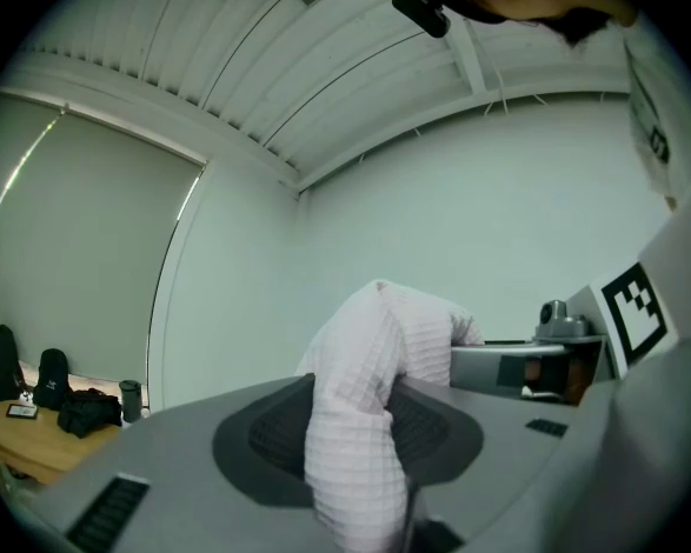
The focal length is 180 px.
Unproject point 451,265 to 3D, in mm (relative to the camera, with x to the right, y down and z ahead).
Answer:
(581, -66, 893)

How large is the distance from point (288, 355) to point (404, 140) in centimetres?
219.0

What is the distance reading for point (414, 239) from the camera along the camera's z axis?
1.068 m

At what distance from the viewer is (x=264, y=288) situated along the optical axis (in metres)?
1.488

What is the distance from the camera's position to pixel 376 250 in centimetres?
121.9

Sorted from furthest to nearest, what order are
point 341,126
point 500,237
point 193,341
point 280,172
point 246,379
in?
point 280,172 → point 341,126 → point 246,379 → point 193,341 → point 500,237

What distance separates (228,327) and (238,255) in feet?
1.922

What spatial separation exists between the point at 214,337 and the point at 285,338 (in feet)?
2.059

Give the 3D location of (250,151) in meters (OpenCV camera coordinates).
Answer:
(-0.934, -1.252, 1.438)

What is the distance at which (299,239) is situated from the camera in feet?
5.894

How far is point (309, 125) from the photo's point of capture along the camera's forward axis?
4.523 feet

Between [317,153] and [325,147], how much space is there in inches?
4.62

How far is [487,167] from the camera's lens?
86.1 centimetres

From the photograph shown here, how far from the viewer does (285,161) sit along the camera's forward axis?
1783mm

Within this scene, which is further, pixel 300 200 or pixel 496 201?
pixel 300 200

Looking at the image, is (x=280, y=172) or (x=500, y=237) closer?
(x=500, y=237)

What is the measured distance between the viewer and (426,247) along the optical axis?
1006mm

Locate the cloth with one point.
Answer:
(361, 421)
